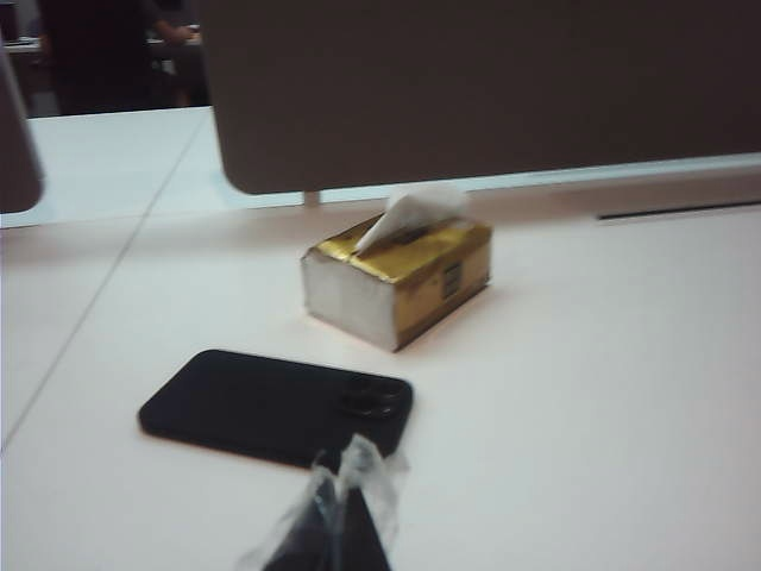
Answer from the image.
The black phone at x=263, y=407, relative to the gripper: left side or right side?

left

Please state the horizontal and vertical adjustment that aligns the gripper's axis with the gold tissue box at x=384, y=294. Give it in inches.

right 0.1 inches; down 4.4 inches

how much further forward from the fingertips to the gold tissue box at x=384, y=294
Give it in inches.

about 10.6 inches

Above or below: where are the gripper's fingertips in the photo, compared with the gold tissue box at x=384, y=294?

below

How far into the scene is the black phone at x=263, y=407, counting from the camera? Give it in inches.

about 13.2 inches

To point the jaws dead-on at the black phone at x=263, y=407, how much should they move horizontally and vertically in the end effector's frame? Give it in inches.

left 2.8 inches; down 5.9 inches

